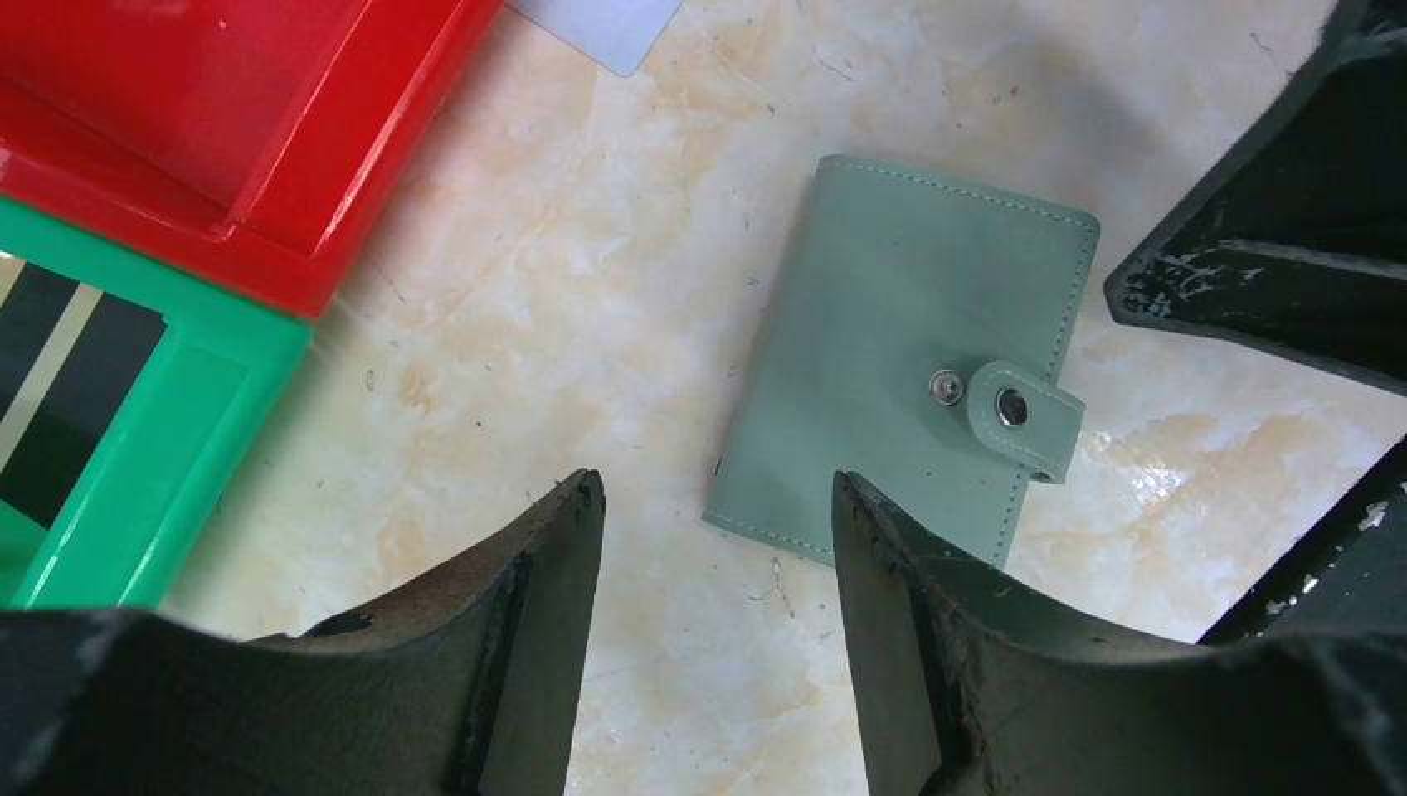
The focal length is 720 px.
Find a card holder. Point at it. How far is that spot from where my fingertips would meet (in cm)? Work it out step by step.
Where the fingertips would meet: pixel (715, 491), depth: about 14.9 cm
Card holder: pixel (901, 390), depth: about 18.3 cm
Forward = object depth - fingertip depth = 18.3 - 14.9 = 3.4 cm
Right of the fingertips: about 4.8 cm
Down from the fingertips: about -2.1 cm
Total distance = sqrt(forward^2 + right^2 + down^2) = sqrt(3.4^2 + 4.8^2 + (-2.1)^2) = 6.2 cm
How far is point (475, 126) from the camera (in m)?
0.216
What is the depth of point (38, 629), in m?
0.033
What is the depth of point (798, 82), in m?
0.208
